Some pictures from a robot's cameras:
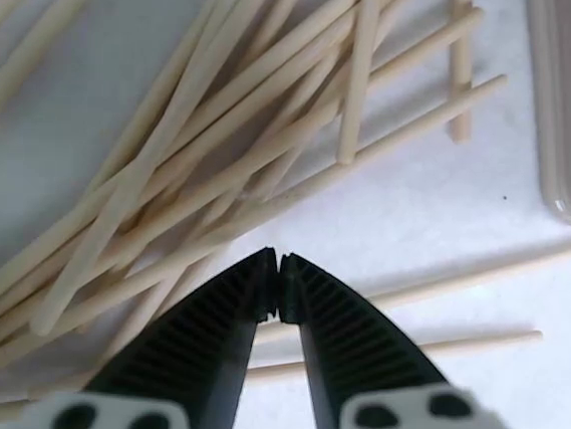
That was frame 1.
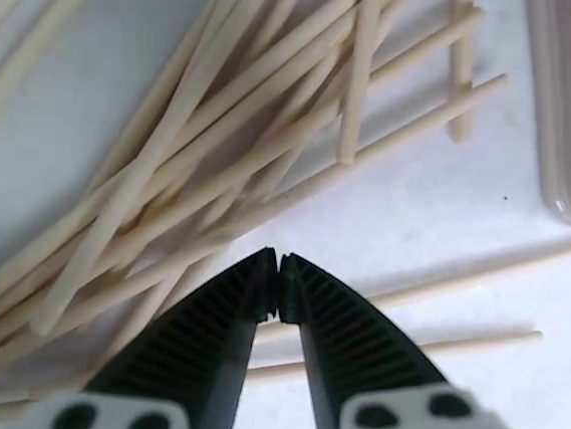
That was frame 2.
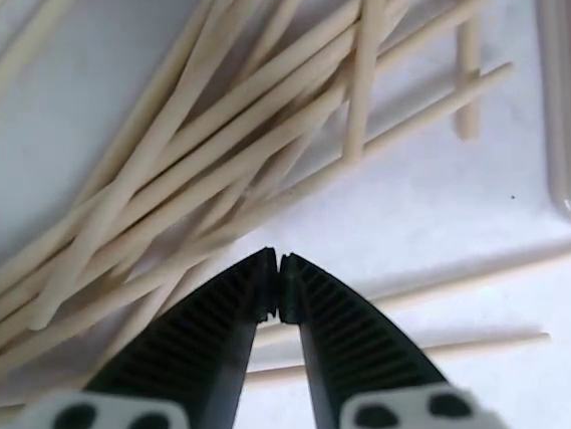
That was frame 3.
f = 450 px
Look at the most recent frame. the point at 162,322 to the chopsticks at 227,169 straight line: 4.9 centimetres
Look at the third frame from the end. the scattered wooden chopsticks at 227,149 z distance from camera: 13.9 centimetres
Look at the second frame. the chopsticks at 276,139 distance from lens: 13.5 centimetres
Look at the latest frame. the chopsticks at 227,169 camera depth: 13.2 centimetres
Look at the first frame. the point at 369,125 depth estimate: 14.4 centimetres
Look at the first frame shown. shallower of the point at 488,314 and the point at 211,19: the point at 211,19
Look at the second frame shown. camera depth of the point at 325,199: 14.7 centimetres
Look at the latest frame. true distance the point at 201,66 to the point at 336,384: 8.7 centimetres
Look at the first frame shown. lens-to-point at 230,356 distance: 9.6 centimetres
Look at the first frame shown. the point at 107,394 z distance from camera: 8.3 centimetres
